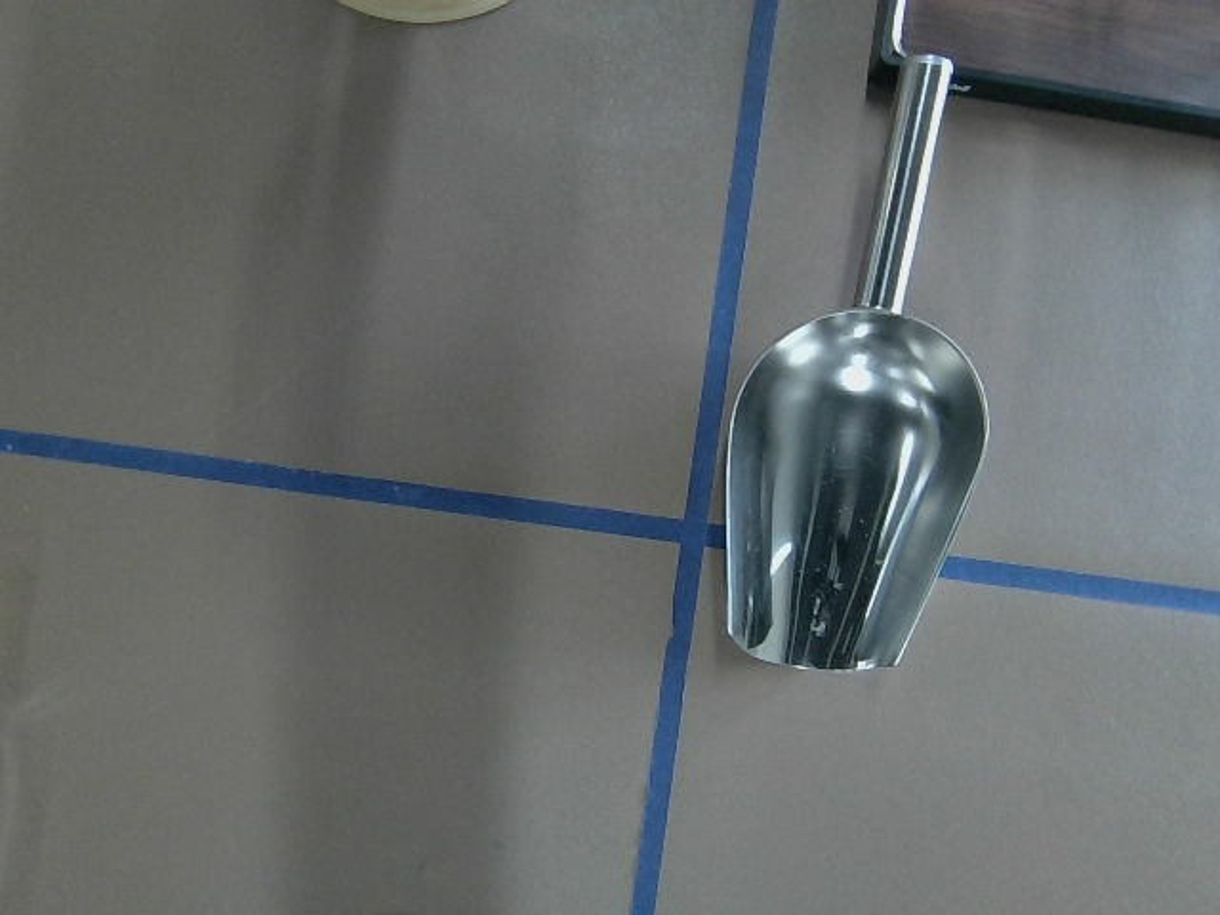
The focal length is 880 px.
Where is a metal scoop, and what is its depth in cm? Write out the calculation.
Location: (858, 437)
Endpoints: (789, 334), (986, 410)
Span in the image = √((986 − 789)² + (410 − 334)²) = 211 px
Actual span ≈ 8.2 cm
Distance = focal length × actual span ÷ span in the image = 880 × 8.2 ÷ 211 = 34.2 cm
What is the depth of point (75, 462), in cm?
36.5
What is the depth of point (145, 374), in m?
0.367
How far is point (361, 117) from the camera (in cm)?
37.3
